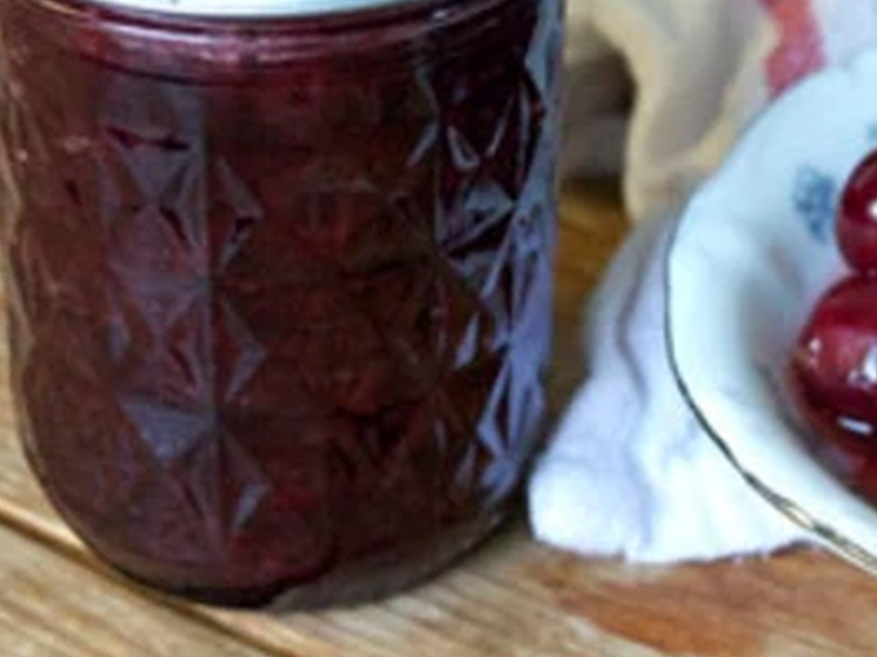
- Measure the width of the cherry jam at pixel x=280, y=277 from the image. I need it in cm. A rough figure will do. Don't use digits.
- six centimetres
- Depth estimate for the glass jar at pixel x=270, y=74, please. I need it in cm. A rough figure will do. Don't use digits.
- fifty centimetres
